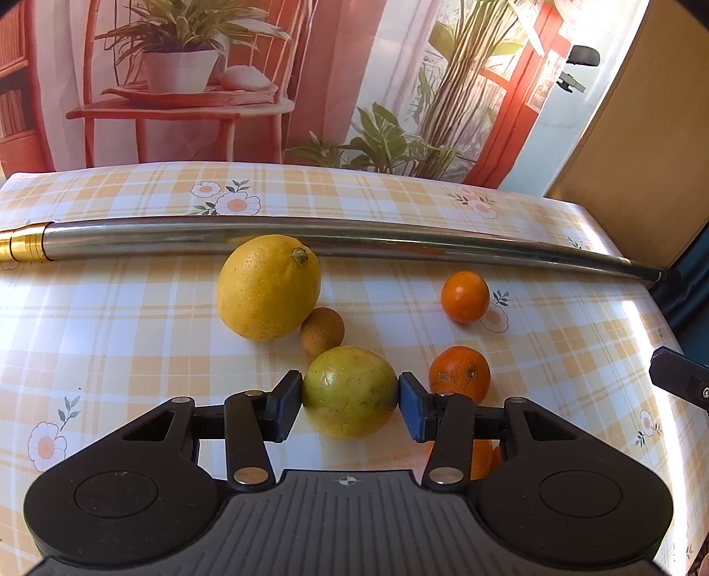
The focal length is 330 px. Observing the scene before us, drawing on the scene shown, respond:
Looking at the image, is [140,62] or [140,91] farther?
[140,91]

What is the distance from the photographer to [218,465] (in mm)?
142

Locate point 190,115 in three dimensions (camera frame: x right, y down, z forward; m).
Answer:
(-0.289, -0.339, 0.492)

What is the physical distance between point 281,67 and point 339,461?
1.908ft

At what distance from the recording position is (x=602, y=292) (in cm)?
32.2

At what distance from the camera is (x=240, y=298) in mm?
155

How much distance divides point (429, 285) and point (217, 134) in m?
0.516

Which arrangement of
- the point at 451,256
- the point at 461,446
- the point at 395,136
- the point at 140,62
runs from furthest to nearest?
the point at 395,136 → the point at 140,62 → the point at 451,256 → the point at 461,446

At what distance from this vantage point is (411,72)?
1.604 feet

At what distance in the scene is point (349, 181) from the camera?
325mm

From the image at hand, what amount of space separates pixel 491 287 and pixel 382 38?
0.468m

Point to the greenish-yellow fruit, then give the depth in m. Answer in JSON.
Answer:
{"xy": [349, 390], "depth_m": 0.127}

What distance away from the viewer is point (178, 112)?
0.480 meters

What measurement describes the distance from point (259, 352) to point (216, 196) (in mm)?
157

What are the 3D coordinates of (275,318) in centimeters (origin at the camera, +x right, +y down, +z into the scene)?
(-3.6, 0.9, 16.1)

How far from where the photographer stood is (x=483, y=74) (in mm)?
485

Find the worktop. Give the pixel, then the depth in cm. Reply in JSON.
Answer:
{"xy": [133, 345], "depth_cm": 16.7}

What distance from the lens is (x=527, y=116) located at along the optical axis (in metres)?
0.556

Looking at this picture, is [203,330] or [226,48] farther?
[226,48]
